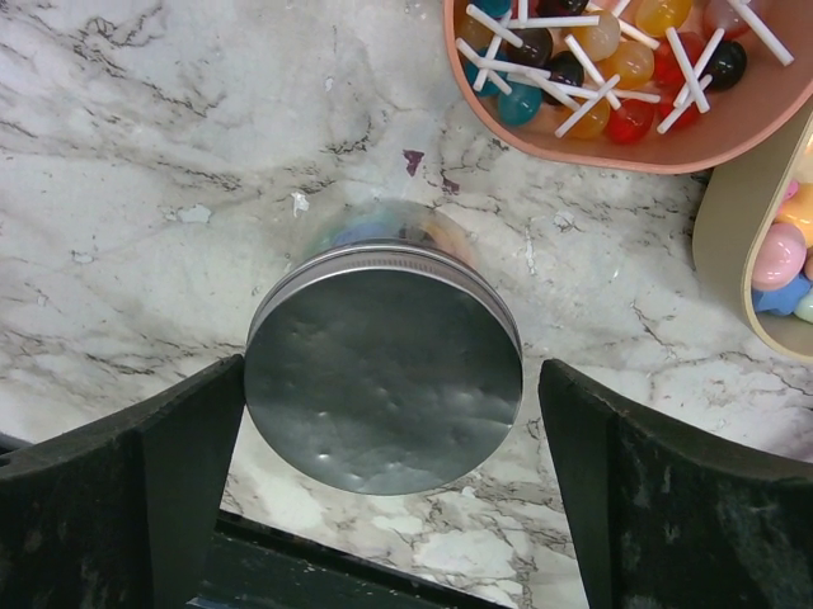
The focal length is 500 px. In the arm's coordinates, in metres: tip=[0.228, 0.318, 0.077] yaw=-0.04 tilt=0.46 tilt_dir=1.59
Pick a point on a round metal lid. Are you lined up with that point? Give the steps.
Round metal lid: pixel (385, 373)
Spot straight below the gripper: (390, 373)
Gap right in the image ≈ -0.001 m
Gap up in the image ≈ 0.003 m
Image right, in the arm's axes = (cos(yaw), sin(yaw)) = (cos(-0.04), sin(-0.04)) = (0.999, -0.040)
Image up, in the arm's axes = (-sin(yaw), cos(yaw)) = (0.040, 0.999)
Move = gap right × image right + gap up × image up = -0.001 × (0.999, -0.040) + 0.003 × (0.040, 0.999) = (-0.001, 0.003) m
New position = tip + move = (0.228, 0.318) + (-0.001, 0.003) = (0.227, 0.321) m
Length of the move = √((-0.001)² + 0.003²) = 0.003 m
Lined up (within 0.02 m)? 0.003 < 0.02, so yes
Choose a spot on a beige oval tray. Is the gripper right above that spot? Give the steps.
Beige oval tray: pixel (746, 187)
Spot straight below the gripper: (390, 373)
Gap right in the image ≈ 0.111 m
Gap up in the image ≈ 0.048 m
Image right, in the arm's axes = (cos(yaw), sin(yaw)) = (cos(-0.04), sin(-0.04)) = (0.999, -0.040)
Image up, in the arm's axes = (-sin(yaw), cos(yaw)) = (0.040, 0.999)
Move = gap right × image right + gap up × image up = 0.111 × (0.999, -0.040) + 0.048 × (0.040, 0.999) = (0.113, 0.044) m
New position = tip + move = (0.228, 0.318) + (0.113, 0.044) = (0.341, 0.362) m
Length of the move = √(0.113² + 0.044²) = 0.121 m
Lined up (within 0.02 m)? 0.121 ≥ 0.02, so no
